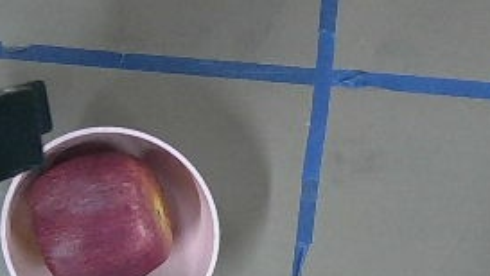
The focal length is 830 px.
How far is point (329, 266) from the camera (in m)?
0.515
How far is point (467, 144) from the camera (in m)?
0.499
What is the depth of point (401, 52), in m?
0.489
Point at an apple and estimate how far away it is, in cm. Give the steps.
Position in the image: (103, 224)
Opposite edges: (36, 241), (164, 199)
Size in pixels = √((164 - 36)² + (241 - 199)²) = 135 px
True size ≈ 7.2 cm
Depth = focal length × true size / size in pixels = 830 × 7.2 / 135 = 44.3 cm
